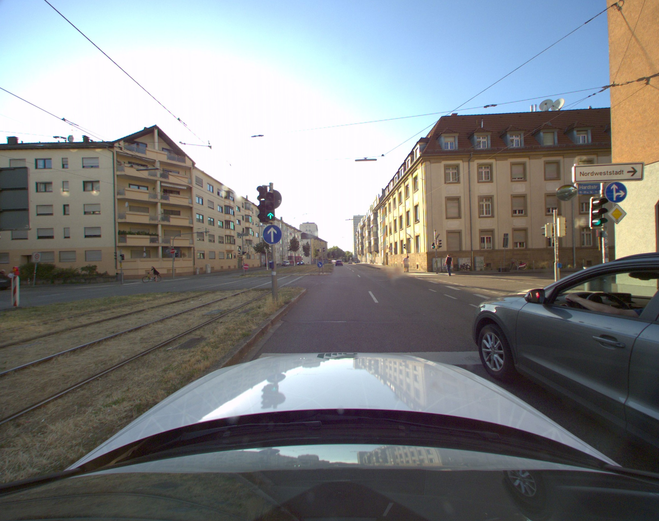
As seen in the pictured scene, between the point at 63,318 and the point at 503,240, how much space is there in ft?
100

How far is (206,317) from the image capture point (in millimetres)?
6623

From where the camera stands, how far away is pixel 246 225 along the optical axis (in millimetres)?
55590

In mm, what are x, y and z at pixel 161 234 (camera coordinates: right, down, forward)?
(-23167, -3250, 33114)

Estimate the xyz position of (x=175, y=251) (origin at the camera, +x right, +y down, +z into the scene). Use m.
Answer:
(-18.26, -0.88, 28.38)

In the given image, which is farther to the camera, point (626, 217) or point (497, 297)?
point (626, 217)

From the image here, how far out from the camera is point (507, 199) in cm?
2471

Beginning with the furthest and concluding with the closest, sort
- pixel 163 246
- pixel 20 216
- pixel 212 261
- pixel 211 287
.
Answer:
pixel 212 261 > pixel 163 246 > pixel 211 287 > pixel 20 216

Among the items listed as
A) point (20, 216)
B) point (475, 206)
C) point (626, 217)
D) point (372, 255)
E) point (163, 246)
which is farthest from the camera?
point (372, 255)

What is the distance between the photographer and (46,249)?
1163 inches

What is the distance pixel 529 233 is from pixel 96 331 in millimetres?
31685

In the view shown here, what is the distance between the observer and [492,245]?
2508 cm

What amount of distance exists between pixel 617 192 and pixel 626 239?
63.7 inches

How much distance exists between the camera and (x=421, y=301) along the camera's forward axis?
881 centimetres

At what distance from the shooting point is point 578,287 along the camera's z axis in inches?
89.0

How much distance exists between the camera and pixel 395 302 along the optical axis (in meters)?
8.59

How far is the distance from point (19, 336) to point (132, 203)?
109 feet

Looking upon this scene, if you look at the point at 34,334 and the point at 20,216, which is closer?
the point at 34,334

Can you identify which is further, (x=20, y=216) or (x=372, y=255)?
(x=372, y=255)

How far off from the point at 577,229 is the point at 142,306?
3506 centimetres

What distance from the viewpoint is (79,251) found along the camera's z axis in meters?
29.5

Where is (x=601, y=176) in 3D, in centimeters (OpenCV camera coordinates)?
(764, -232, 703)

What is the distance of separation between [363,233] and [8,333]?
247 ft
